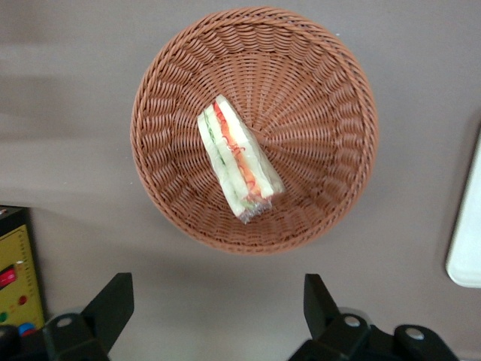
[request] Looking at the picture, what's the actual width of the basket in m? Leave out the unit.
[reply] 0.287
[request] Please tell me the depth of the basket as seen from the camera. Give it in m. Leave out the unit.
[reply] 0.358
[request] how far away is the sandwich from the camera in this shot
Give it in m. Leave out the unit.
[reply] 0.307
